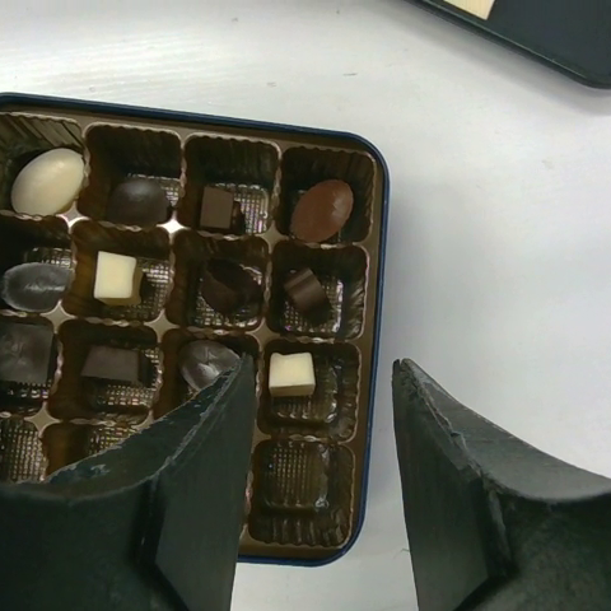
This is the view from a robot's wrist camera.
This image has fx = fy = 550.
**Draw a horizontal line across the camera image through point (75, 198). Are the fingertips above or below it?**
below

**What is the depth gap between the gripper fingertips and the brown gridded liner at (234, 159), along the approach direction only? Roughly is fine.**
0.14 meters

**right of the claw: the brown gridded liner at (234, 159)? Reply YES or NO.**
NO

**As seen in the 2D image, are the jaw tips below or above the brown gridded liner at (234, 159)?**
below

